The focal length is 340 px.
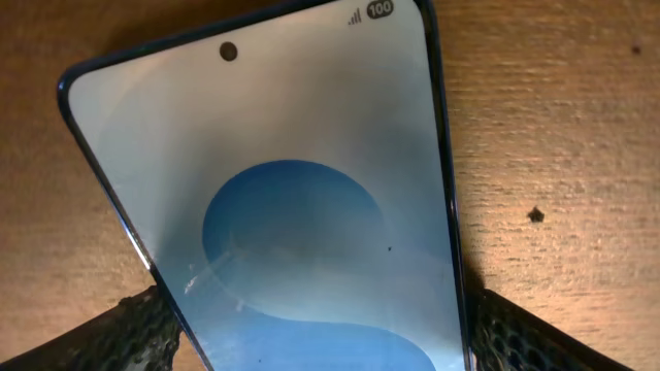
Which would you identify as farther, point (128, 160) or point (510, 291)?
point (510, 291)

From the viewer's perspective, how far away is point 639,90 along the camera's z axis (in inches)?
2.89

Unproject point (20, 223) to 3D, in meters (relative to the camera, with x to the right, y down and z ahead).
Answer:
(-0.082, 0.010, 0.088)

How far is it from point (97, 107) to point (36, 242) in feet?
0.163

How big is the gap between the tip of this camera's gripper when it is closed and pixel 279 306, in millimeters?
15

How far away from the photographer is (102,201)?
0.085m

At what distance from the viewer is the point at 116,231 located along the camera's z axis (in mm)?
88

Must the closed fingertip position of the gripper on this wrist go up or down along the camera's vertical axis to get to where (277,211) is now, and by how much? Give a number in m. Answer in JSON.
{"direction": "up", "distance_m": 0.028}

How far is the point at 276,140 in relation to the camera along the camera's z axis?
7.0 centimetres

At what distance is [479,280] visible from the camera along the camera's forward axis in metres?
0.093

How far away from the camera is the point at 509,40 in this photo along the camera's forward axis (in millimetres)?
69

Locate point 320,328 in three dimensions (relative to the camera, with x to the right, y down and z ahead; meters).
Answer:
(-0.003, 0.038, 0.089)

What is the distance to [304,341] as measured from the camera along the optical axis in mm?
91

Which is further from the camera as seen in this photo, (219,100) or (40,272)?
(40,272)

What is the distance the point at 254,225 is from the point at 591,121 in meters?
0.081

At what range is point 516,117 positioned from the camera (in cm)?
7.6

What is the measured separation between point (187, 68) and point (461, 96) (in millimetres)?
57

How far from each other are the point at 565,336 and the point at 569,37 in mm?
61

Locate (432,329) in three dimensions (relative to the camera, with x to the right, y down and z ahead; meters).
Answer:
(0.027, 0.038, 0.089)

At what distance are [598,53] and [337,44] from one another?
5.6 centimetres

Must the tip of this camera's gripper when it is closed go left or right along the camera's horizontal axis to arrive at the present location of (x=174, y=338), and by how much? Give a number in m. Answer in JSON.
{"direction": "left", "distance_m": 0.042}

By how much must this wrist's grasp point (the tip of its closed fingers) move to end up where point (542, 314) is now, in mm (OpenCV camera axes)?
(64, 4, 3)

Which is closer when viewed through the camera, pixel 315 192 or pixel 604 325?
pixel 315 192

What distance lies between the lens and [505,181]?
0.268 feet

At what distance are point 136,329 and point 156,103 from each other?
0.164ft
